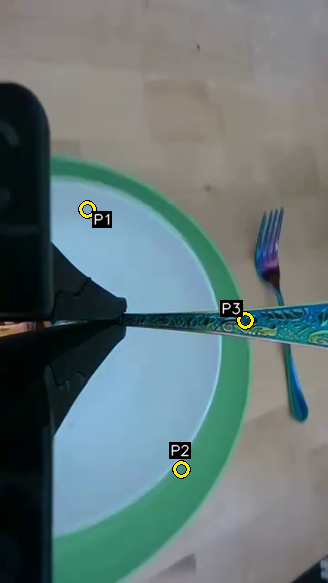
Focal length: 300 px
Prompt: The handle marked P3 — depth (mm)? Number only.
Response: 86

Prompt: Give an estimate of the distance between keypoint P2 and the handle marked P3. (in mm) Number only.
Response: 169

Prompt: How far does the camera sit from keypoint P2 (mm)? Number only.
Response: 207

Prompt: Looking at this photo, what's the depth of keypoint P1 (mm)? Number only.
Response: 141

